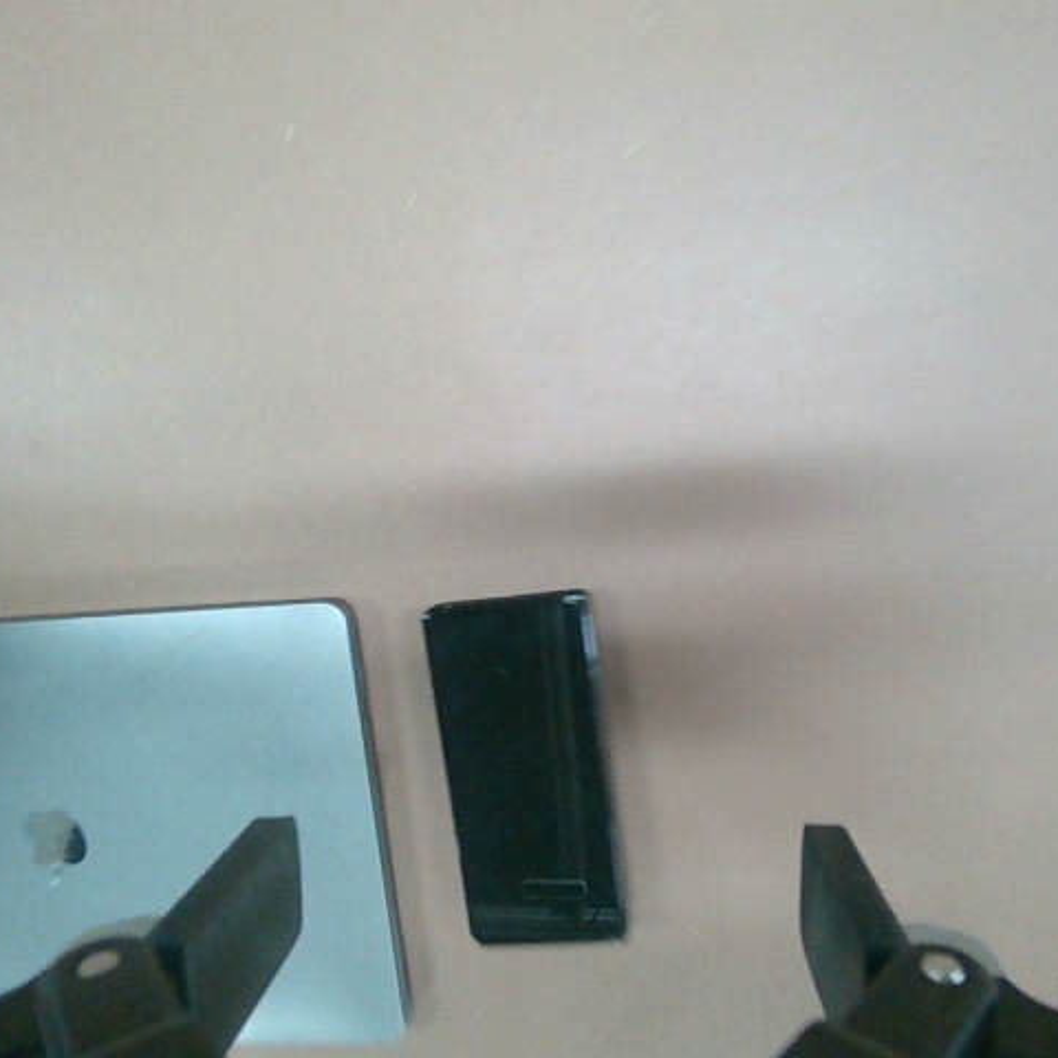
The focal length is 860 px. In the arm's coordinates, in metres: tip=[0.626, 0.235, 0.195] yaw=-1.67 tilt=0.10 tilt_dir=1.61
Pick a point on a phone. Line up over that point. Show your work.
Phone: at (527, 761)
Spot straight below the gripper: (634, 613)
Error right in the picture ≈ -0.046 m
Error up in the picture ≈ -0.064 m
Picture right, in the arm's axes = (cos(yaw), sin(yaw)) = (cos(-1.67), sin(-1.67)) = (-0.099, -0.995)
Picture up, in the arm's axes = (-sin(yaw), cos(yaw)) = (0.995, -0.099)
Move = error right · picture right + error up · picture up = -0.046 · (-0.099, -0.995) + (-0.064) · (0.995, -0.099) = (-0.059, 0.052) m
Goal = tip + move = (0.626, 0.235) + (-0.059, 0.052) = (0.567, 0.287) m
Length of the move = √((-0.059)² + 0.052²) = 0.079 m
Lined up to begin with (within 0.02 m)? 0.079 ≥ 0.02, so no
